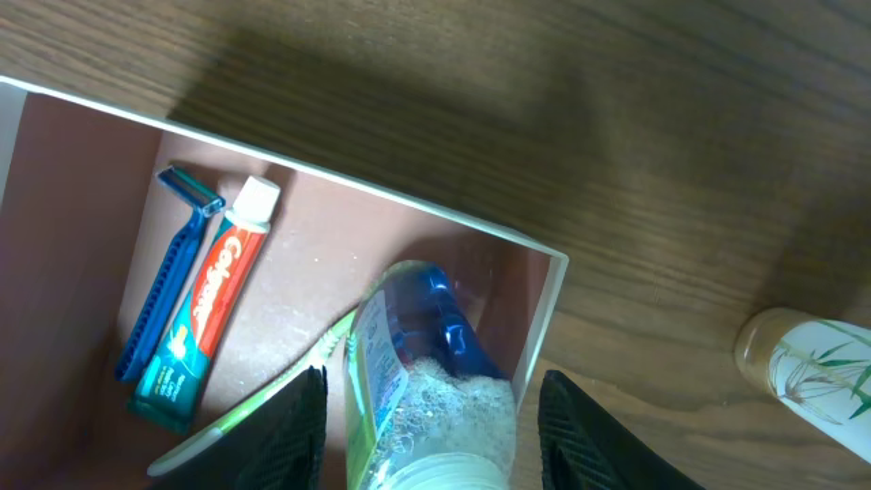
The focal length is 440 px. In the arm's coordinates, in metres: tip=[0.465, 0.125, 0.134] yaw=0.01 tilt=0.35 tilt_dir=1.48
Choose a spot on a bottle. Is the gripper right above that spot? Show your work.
Bottle: at (803, 353)
Where the gripper would land: (423, 286)
Gap right in the image ≈ 0.177 m
Gap up in the image ≈ -0.025 m
Image right, in the arm's axes = (cos(yaw), sin(yaw)) = (cos(0.01), sin(0.01)) = (1.000, 0.010)
Image up, in the arm's axes = (-sin(yaw), cos(yaw)) = (-0.010, 1.000)
Move = gap right · image right + gap up · image up = 0.177 · (1.000, 0.010) + (-0.025) · (-0.010, 1.000) = (0.177, -0.023) m
Target = tip + move = (0.465, 0.125) + (0.177, -0.023) = (0.642, 0.102) m
Distance to move = √(0.177² + (-0.023)²) = 0.178 m
Lined up (within 0.02 m)? 0.178 ≥ 0.02, so no
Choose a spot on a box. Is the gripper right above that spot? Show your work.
Box: at (91, 219)
Where the gripper would land: (423, 286)
Gap right in the image ≈ -0.146 m
Gap up in the image ≈ 0.036 m
Image right, in the arm's axes = (cos(yaw), sin(yaw)) = (cos(0.01), sin(0.01)) = (1.000, 0.010)
Image up, in the arm's axes = (-sin(yaw), cos(yaw)) = (-0.010, 1.000)
Move = gap right · image right + gap up · image up = -0.146 · (1.000, 0.010) + 0.036 · (-0.010, 1.000) = (-0.146, 0.035) m
Target = tip + move = (0.465, 0.125) + (-0.146, 0.035) = (0.319, 0.160) m
Distance to move = √((-0.146)² + 0.035²) = 0.150 m
Lined up (within 0.02 m)? 0.150 ≥ 0.02, so no
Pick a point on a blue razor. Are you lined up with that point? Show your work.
Blue razor: at (207, 203)
Where the gripper would land: (423, 286)
Gap right in the image ≈ -0.103 m
Gap up in the image ≈ 0.044 m
Image right, in the arm's axes = (cos(yaw), sin(yaw)) = (cos(0.01), sin(0.01)) = (1.000, 0.010)
Image up, in the arm's axes = (-sin(yaw), cos(yaw)) = (-0.010, 1.000)
Move = gap right · image right + gap up · image up = -0.103 · (1.000, 0.010) + 0.044 · (-0.010, 1.000) = (-0.103, 0.043) m
Target = tip + move = (0.465, 0.125) + (-0.103, 0.043) = (0.362, 0.168) m
Distance to move = √((-0.103)² + 0.043²) = 0.112 m
Lined up (within 0.02 m)? 0.112 ≥ 0.02, so no
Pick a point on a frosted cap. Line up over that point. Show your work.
Frosted cap: at (255, 202)
Where the gripper would land: (423, 286)
Gap right in the image ≈ -0.081 m
Gap up in the image ≈ 0.045 m
Image right, in the arm's axes = (cos(yaw), sin(yaw)) = (cos(0.01), sin(0.01)) = (1.000, 0.010)
Image up, in the arm's axes = (-sin(yaw), cos(yaw)) = (-0.010, 1.000)
Move = gap right · image right + gap up · image up = -0.081 · (1.000, 0.010) + 0.045 · (-0.010, 1.000) = (-0.081, 0.044) m
Target = tip + move = (0.465, 0.125) + (-0.081, 0.044) = (0.384, 0.169) m
Distance to move = √((-0.081)² + 0.044²) = 0.092 m
Lined up already (within 0.02 m)? 0.092 ≥ 0.02, so no
